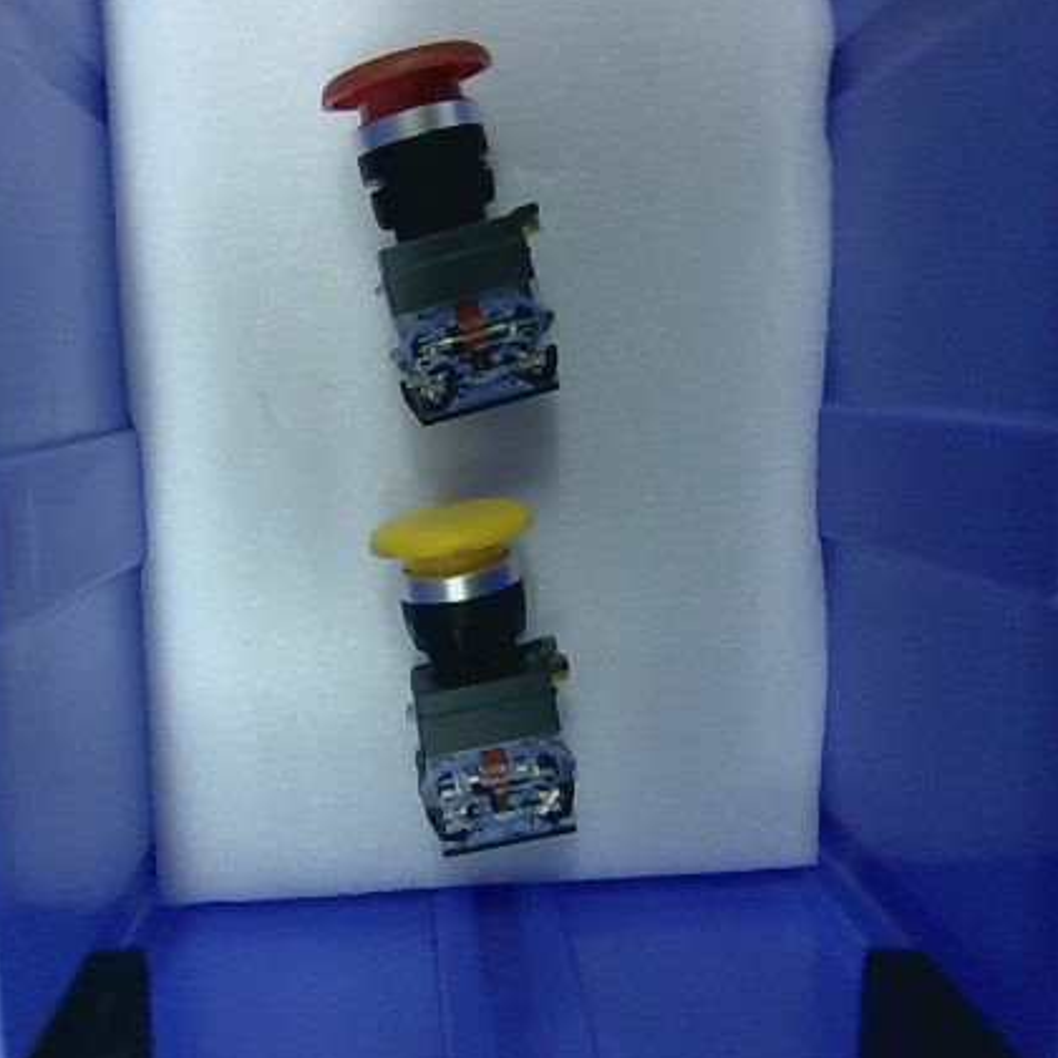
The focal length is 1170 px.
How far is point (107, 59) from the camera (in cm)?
27.8
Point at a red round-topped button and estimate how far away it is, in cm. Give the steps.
Position in the image: (414, 76)
Edge pixels: (322, 102), (490, 59)
Apparent size = √((490 - 322)² + (102 - 59)²) = 173 px
Physical size ≈ 3.8 cm
Distance from the camera = focal length · physical size / apparent size = 1170 · 3.8 / 173 = 25.7 cm
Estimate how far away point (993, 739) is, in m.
0.218
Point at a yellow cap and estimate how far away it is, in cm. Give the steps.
Position in the image: (454, 537)
Edge pixels: (374, 552), (528, 526)
Apparent size = √((528 - 374)² + (552 - 526)²) = 156 px
Physical size ≈ 3.6 cm
Distance from the camera = focal length · physical size / apparent size = 1170 · 3.6 / 156 = 27.0 cm
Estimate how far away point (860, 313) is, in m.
0.268
